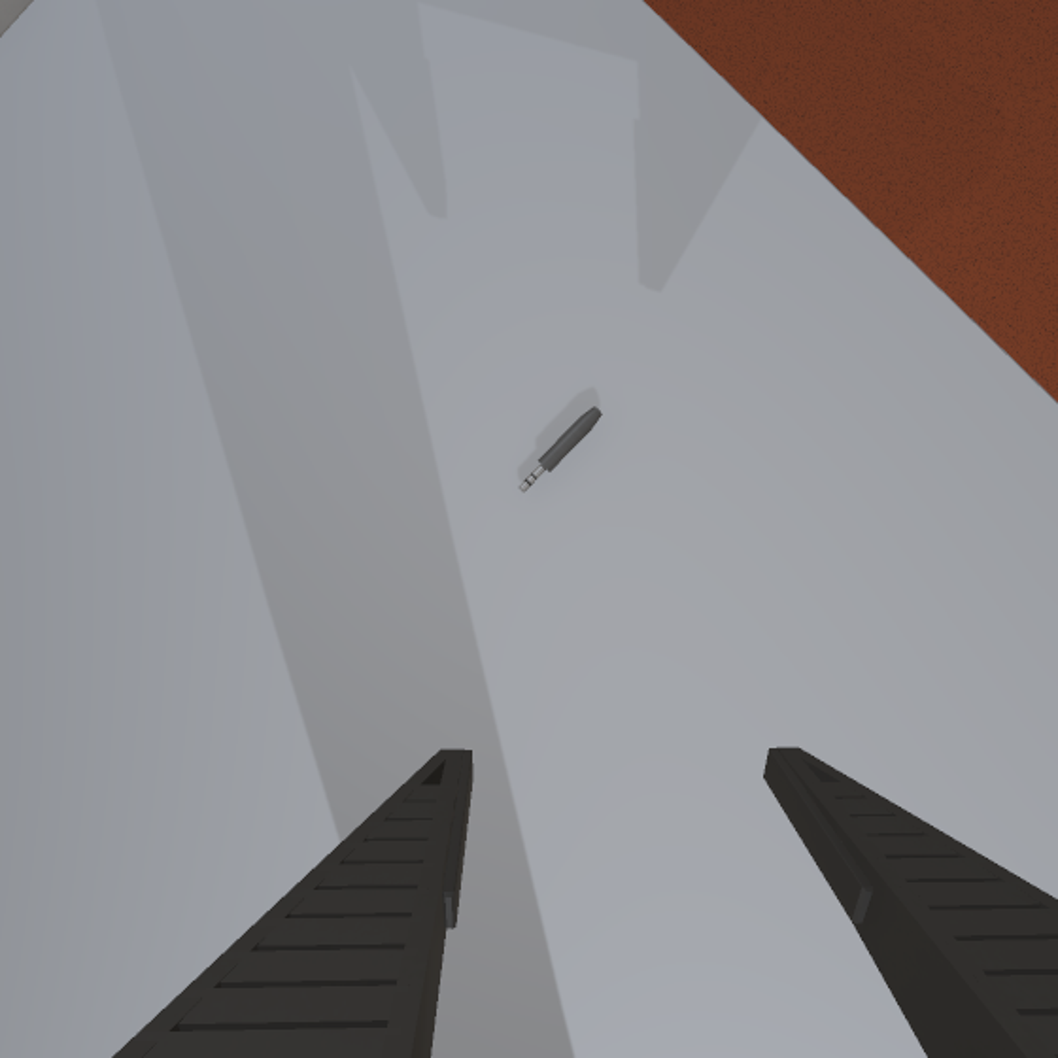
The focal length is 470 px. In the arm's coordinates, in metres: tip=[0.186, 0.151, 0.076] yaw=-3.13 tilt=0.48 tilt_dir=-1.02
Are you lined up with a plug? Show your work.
Plug: pixel (563, 444)
Where the gripper would land: (632, 676)
Error right in the image ≈ -0.026 m
Error up in the image ≈ 0.094 m
Image right, in the arm's axes = (cos(yaw), sin(yaw)) = (cos(-3.13), sin(-3.13)) = (-1.000, -0.012)
Image up, in the arm's axes = (-sin(yaw), cos(yaw)) = (0.012, -1.000)
Move = error right * image right + error up * image up = -0.026 * (-1.000, -0.012) + 0.094 * (0.012, -1.000) = (0.027, -0.094) m
New position = tip + move = (0.186, 0.151) + (0.027, -0.094) = (0.213, 0.057) m
Length of the move = sqrt(0.027^2 + (-0.094)^2) = 0.098 m
Lined up (within 0.02 m)? 0.098 >= 0.02, so no
